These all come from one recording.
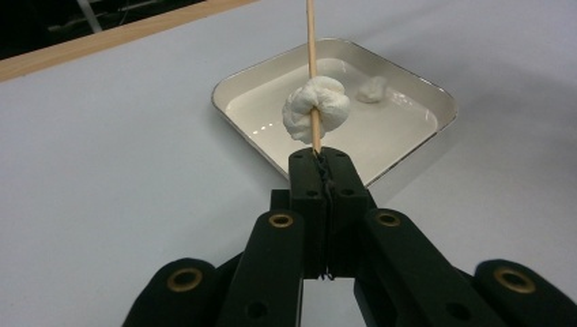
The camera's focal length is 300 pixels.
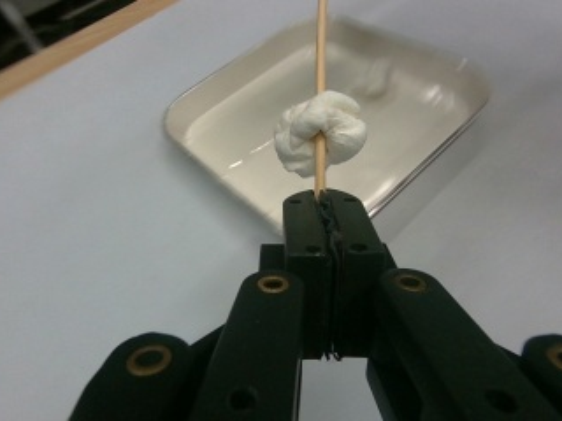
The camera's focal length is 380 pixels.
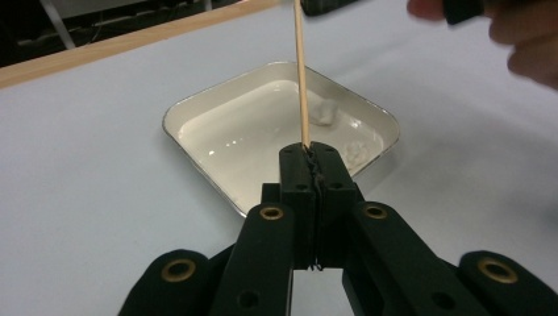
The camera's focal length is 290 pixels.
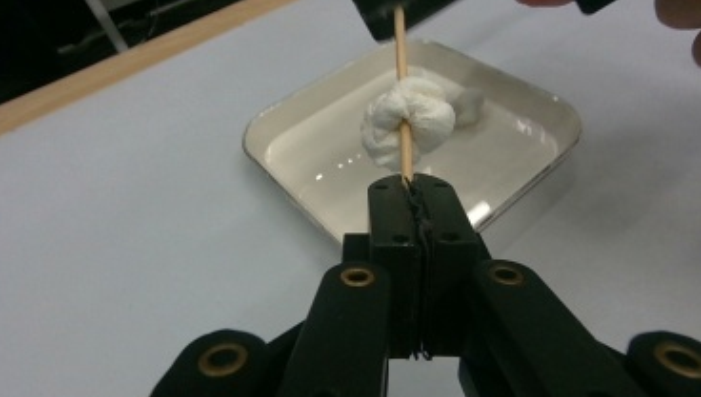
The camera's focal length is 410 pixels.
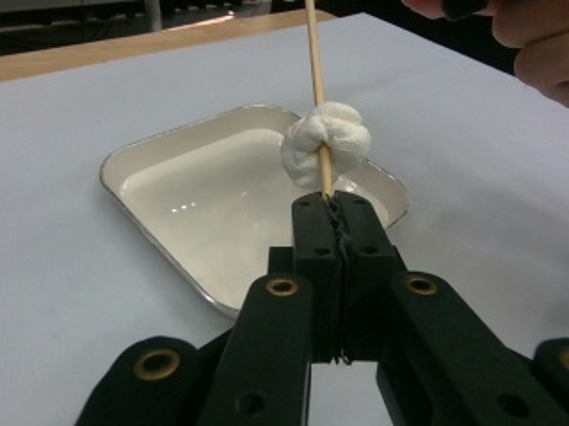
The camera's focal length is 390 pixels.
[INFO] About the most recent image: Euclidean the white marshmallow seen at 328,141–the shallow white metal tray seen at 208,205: 123 millimetres.
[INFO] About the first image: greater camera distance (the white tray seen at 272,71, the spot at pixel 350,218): The white tray seen at 272,71.
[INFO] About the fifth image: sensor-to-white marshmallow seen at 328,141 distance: 139 millimetres.
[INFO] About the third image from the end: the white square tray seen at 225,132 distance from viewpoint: 245 millimetres.
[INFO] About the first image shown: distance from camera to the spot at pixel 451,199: 190 millimetres.
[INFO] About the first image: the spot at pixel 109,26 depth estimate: 1565 millimetres.
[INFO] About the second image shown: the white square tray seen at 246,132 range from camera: 242 millimetres.
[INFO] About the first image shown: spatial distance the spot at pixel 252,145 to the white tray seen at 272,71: 101 millimetres.
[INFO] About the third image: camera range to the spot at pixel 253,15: 415 millimetres.
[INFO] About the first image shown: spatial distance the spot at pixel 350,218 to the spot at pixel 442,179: 152 millimetres.
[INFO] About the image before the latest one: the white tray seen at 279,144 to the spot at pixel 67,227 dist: 133 millimetres.
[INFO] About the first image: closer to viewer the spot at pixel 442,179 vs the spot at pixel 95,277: The spot at pixel 95,277.
